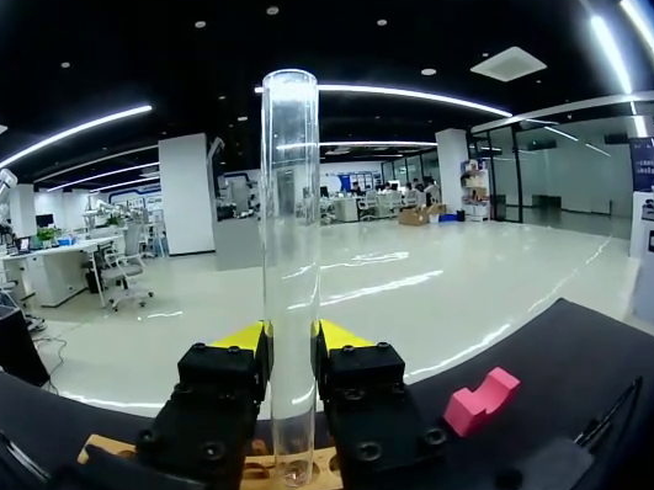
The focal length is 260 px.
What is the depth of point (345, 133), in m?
5.305
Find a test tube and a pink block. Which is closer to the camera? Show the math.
Test tube: pixel (288, 145), depth: about 9.0 cm
Pink block: pixel (469, 409), depth: about 16.2 cm
Depths: 9.0 < 16.2
Closer: test tube
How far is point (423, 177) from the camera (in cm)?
573.8
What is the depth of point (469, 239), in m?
3.947
